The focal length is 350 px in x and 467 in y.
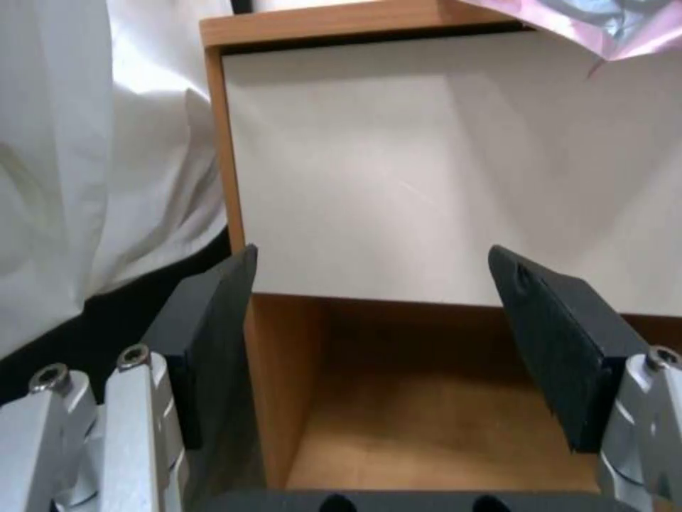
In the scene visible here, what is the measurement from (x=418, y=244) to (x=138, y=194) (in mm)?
214

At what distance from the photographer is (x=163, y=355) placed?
0.276ft

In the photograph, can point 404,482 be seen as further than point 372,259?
Yes

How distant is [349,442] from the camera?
0.446m

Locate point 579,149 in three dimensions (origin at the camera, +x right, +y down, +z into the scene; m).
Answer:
(0.148, -0.049, 0.215)

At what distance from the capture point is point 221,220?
365 millimetres

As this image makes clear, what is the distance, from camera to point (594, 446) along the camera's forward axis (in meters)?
0.089

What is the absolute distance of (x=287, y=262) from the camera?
0.287 m

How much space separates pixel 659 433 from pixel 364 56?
20.2 cm

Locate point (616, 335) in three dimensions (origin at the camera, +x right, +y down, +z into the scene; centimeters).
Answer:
(6.9, 1.5, 8.7)

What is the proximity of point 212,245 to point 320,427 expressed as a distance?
0.233m

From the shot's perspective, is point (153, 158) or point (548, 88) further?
point (153, 158)

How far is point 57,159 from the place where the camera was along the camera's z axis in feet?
0.412

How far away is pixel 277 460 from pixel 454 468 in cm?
20.6

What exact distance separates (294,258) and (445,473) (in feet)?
0.909

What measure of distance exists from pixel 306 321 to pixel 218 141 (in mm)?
232

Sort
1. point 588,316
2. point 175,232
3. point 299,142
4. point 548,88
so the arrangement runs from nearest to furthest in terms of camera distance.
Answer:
1. point 588,316
2. point 548,88
3. point 299,142
4. point 175,232

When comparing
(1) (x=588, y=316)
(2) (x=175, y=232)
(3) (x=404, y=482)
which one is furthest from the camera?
(3) (x=404, y=482)

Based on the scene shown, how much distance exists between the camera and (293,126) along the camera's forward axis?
249mm

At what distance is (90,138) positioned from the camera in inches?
5.06

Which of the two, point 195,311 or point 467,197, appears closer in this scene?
point 195,311

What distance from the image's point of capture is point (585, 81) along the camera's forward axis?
0.203 meters

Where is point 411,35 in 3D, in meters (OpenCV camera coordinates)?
(0.045, -0.103, 0.220)
